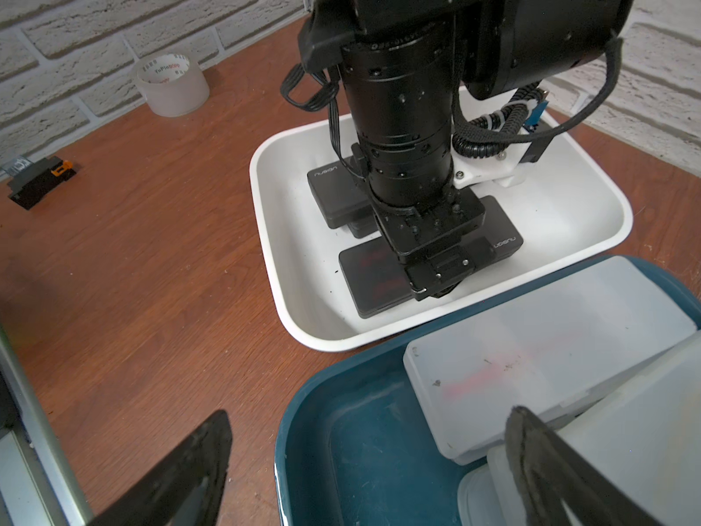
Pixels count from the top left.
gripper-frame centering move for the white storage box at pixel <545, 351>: 118 millimeters to the right, then 56 millimeters down
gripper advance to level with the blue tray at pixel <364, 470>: 84 millimeters
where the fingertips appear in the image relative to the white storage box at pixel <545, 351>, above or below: below
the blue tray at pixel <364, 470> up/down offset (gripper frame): 168 millimeters down
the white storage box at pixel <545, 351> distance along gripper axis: 93 millimeters
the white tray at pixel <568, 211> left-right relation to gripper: right
